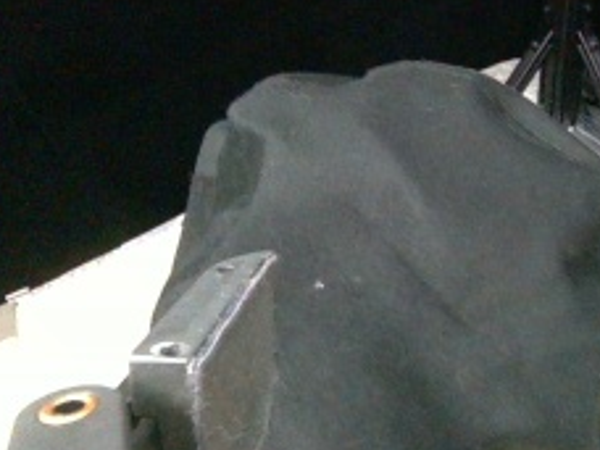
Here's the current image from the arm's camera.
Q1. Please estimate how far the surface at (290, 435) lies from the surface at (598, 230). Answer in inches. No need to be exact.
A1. It comes to 4 in.

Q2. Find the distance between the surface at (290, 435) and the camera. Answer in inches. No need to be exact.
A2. The surface at (290, 435) sits about 6 in away.

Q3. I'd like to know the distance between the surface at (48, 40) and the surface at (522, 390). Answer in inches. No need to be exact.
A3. Estimated: 41 in.

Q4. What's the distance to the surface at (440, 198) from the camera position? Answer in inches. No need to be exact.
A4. Around 6 in.

